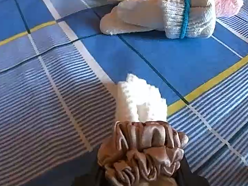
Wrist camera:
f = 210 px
the beige satin scrunchie @ column 141, row 158_width ... 29 millimetres
closer one (the blue checked bedspread @ column 21, row 121, the beige satin scrunchie @ column 141, row 158) ... the beige satin scrunchie
sensor-to-rolled white cloth @ column 141, row 104 distance ... 128 millimetres
